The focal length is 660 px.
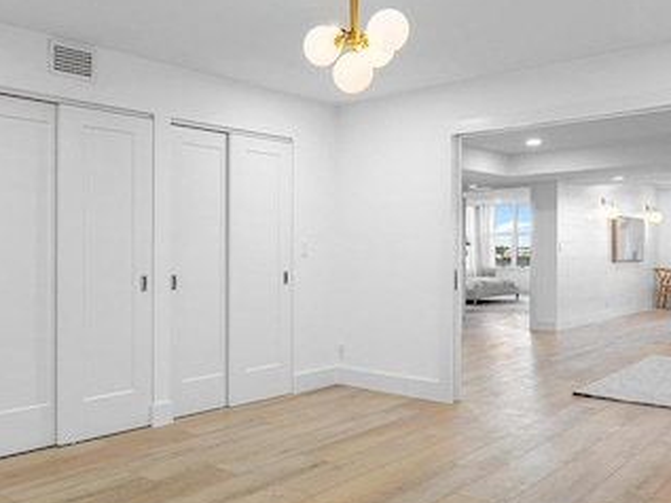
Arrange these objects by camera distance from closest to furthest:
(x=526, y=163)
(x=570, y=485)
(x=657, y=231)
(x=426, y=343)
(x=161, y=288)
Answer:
1. (x=570, y=485)
2. (x=161, y=288)
3. (x=426, y=343)
4. (x=526, y=163)
5. (x=657, y=231)

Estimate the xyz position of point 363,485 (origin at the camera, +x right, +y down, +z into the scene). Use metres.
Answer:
(0.13, 1.21, 3.43)

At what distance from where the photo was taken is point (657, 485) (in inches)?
141

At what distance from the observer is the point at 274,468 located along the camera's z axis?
3.66m

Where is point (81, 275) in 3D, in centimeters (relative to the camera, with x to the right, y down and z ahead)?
(-165, 16, 414)

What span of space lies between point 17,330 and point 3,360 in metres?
0.20

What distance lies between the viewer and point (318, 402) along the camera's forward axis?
530 cm

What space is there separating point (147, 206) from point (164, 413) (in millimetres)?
1469

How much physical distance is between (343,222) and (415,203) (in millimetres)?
766

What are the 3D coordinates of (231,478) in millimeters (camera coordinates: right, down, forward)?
(-560, 1214, 3463)

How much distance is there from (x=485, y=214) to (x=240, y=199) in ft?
42.4

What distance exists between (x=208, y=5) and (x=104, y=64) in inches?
42.0

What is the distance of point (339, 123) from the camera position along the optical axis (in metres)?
6.14

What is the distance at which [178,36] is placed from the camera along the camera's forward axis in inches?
162

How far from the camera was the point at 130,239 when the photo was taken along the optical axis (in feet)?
14.6

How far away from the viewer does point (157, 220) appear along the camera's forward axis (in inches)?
181

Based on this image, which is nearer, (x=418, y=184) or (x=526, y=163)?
(x=418, y=184)

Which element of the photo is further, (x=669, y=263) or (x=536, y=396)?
(x=669, y=263)

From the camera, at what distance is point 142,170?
4522 mm

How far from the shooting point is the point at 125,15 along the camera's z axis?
12.2 feet

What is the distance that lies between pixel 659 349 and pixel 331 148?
5208 millimetres

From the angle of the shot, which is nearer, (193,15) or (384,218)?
(193,15)

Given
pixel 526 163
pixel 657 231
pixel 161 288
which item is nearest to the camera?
pixel 161 288
